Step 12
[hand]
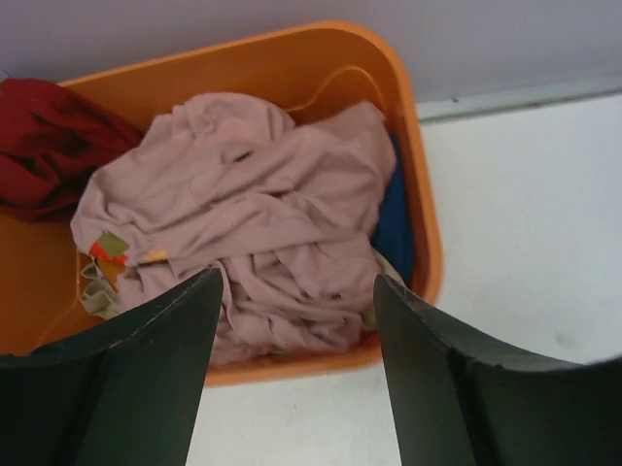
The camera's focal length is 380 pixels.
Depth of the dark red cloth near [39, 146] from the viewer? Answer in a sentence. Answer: It's 360 mm away.
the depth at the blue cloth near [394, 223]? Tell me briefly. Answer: 303 mm.
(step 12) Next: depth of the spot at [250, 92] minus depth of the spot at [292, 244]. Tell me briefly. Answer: Approximately 89 mm.
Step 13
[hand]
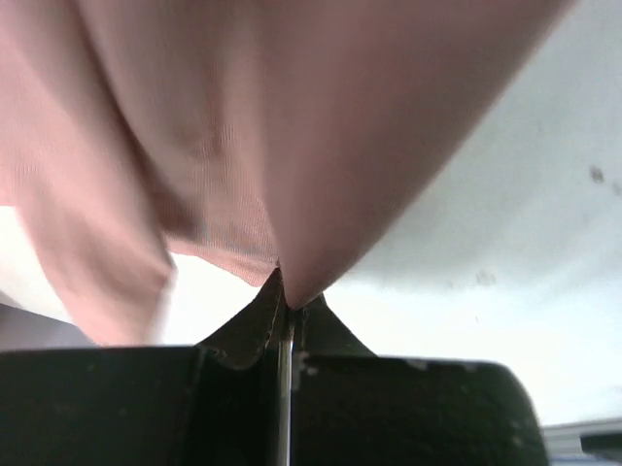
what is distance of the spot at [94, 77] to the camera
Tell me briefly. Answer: 98 mm or so.
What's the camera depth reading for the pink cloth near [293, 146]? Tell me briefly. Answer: About 100 mm.
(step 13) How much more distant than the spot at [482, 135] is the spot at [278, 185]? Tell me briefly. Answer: by 30 mm
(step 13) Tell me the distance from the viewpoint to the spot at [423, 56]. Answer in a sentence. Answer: Its depth is about 73 mm.
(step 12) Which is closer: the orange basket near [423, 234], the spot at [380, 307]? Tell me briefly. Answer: the spot at [380, 307]
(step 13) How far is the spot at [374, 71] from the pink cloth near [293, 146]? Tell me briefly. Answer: Roughly 30 mm in a straight line.
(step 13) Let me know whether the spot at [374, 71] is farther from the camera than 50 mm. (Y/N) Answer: Y
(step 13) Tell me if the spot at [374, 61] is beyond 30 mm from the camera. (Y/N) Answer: Y
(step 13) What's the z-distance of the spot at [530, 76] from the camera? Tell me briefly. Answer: Roughly 70 mm.
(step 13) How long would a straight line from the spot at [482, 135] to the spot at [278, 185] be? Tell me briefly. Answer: 56 mm
